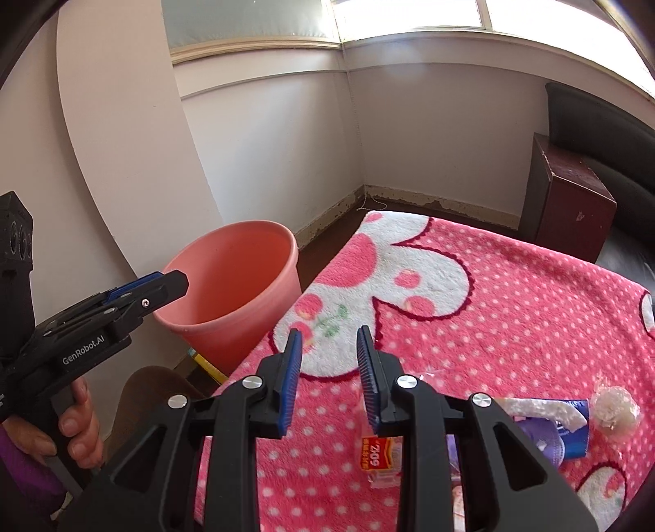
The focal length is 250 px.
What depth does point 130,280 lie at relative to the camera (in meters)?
0.54

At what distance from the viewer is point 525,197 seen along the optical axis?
88.9 cm

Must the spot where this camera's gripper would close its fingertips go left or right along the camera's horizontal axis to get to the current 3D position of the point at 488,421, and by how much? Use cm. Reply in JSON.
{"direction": "right", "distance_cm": 4.7}

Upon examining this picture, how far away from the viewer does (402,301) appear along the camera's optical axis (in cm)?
25.8

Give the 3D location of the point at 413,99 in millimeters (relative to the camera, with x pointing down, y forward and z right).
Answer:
(-838, 986, 418)

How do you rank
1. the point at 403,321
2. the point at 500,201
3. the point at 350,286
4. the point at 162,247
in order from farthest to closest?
the point at 500,201 > the point at 162,247 > the point at 350,286 > the point at 403,321

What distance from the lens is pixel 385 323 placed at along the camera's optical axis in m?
0.24

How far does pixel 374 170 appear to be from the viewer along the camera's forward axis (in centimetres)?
142.0

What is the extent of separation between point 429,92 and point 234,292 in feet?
3.92

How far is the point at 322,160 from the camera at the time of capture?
1188mm

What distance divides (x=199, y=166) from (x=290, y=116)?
60.9 cm

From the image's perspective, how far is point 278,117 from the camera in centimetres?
90.1

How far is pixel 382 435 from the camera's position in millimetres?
66

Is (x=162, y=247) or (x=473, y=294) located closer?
(x=473, y=294)

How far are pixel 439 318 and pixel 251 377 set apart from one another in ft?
0.69

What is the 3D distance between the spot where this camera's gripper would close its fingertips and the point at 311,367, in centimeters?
10.5

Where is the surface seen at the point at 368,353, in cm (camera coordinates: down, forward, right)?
(3.4, 9.9, 1.6)

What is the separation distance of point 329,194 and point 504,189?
3.086 ft

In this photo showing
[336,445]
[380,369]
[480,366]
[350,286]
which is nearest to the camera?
[380,369]

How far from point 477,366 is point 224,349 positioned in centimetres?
27.2

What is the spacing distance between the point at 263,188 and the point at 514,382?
1.02 meters

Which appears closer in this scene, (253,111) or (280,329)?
(280,329)

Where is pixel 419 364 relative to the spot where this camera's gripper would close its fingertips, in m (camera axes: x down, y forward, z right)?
(0.048, 0.074, 0.080)

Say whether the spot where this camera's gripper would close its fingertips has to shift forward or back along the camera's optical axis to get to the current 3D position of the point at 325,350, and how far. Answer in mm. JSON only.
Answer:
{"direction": "forward", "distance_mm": 103}

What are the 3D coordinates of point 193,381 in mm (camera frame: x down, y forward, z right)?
(399, 747, -483)

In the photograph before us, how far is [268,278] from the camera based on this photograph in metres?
0.45

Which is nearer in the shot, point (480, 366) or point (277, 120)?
point (480, 366)
